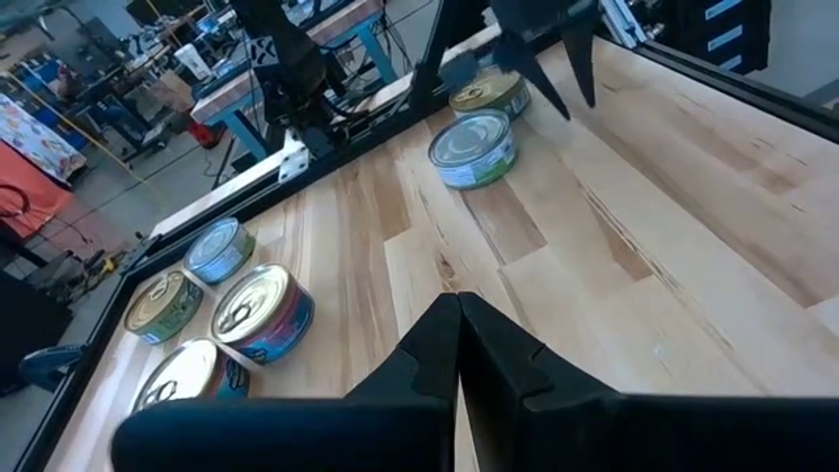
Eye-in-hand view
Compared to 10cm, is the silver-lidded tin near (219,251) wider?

No

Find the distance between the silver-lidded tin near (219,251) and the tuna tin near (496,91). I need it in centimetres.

36.9cm

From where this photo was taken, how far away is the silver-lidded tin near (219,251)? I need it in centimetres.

50.6cm

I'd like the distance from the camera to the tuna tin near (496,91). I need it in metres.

0.457m

